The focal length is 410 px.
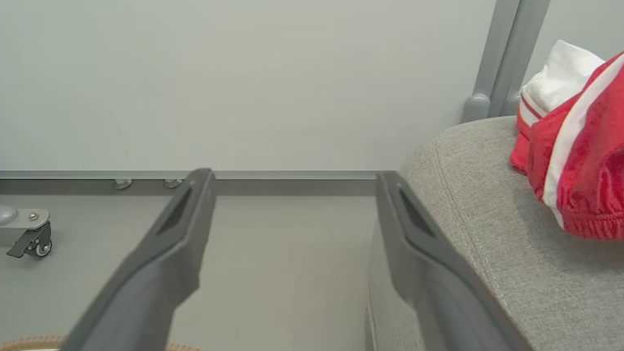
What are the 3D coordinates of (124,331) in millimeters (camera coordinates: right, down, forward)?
(-31, 26, 65)

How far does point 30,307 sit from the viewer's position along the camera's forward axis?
1.993 ft

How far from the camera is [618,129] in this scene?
211 mm

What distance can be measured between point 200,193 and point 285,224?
0.661 m

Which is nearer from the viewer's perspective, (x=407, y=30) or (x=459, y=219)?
(x=459, y=219)

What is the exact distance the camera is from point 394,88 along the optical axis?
0.660 metres

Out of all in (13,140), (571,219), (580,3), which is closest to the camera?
(571,219)

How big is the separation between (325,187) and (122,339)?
2.528 feet

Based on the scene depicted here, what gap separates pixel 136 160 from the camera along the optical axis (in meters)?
0.735

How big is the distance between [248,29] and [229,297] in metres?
0.415

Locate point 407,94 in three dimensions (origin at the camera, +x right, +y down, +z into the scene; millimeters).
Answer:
(157, -135, 669)

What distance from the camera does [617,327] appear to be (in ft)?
0.734

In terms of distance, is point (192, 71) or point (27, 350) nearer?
point (27, 350)

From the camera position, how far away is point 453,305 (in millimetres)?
73

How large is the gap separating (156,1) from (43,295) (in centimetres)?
50.0

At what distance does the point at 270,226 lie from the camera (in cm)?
74.8

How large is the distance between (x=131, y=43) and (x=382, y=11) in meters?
0.387

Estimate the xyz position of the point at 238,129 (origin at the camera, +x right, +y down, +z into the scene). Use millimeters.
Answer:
(-130, -81, 700)

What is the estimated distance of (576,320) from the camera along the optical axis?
23.3cm

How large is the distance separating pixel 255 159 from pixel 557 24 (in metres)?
0.528

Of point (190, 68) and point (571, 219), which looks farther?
point (190, 68)

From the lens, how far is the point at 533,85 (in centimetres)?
35.4

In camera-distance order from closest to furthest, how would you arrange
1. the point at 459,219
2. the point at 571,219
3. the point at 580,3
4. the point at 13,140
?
the point at 571,219 < the point at 459,219 < the point at 580,3 < the point at 13,140
